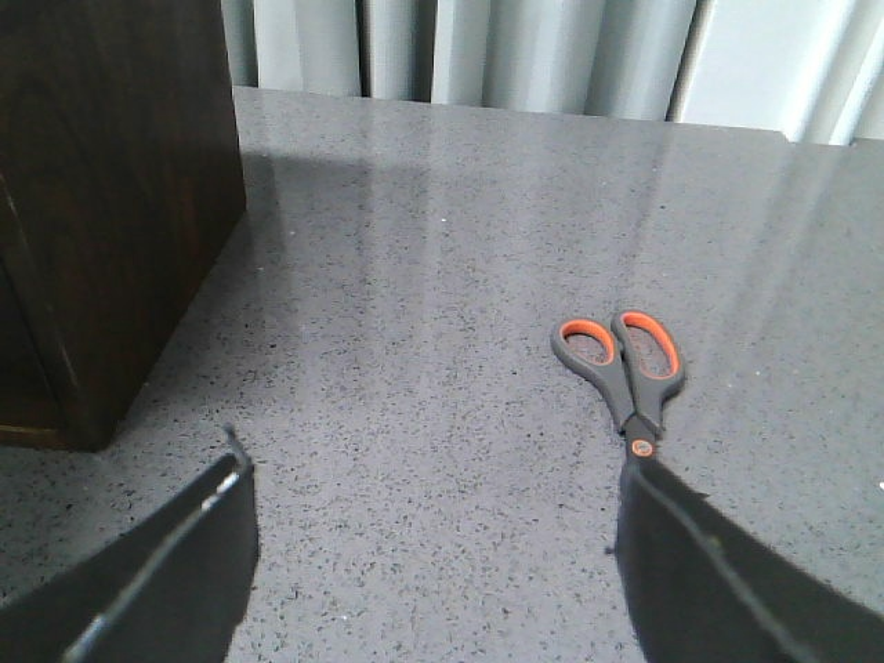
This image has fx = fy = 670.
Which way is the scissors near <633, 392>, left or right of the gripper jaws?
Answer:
right
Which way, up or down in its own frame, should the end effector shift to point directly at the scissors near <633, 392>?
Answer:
down
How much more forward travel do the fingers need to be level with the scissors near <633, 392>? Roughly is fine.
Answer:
25cm
